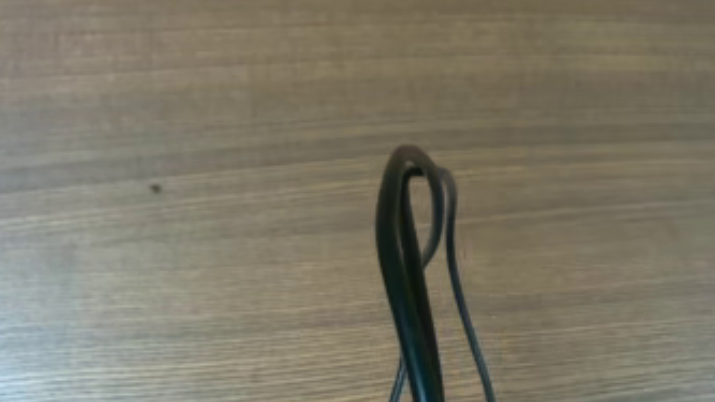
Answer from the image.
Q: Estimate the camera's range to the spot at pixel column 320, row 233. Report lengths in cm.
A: 37.9 centimeters
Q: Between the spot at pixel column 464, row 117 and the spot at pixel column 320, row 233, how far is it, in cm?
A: 11.4 centimeters
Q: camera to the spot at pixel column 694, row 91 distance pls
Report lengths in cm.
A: 44.1 centimeters
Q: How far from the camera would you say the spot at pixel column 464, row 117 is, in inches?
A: 16.4 inches
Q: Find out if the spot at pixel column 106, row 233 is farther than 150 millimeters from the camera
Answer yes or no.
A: Yes
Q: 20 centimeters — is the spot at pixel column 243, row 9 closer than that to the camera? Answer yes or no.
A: No
